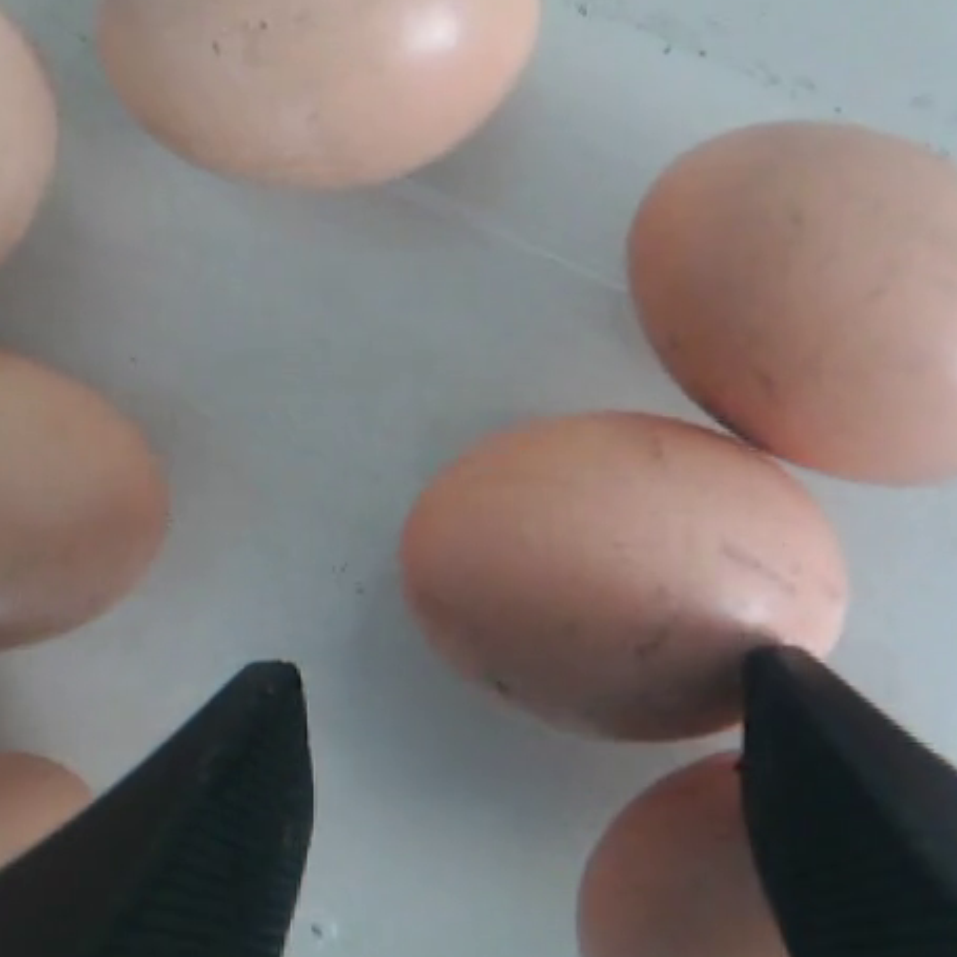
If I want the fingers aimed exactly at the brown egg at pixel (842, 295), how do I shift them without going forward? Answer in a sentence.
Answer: The horizontal and vertical correction to target the brown egg at pixel (842, 295) is 3.5cm right and 4.9cm up.
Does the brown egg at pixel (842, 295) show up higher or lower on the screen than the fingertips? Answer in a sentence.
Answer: In the photo, the brown egg at pixel (842, 295) appears higher than the fingertips.
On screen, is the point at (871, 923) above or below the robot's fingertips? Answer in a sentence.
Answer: In the image, the point at (871, 923) is below the robot's fingertips.
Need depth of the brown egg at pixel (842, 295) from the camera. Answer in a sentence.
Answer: The camera depth at the brown egg at pixel (842, 295) is 11.5cm.
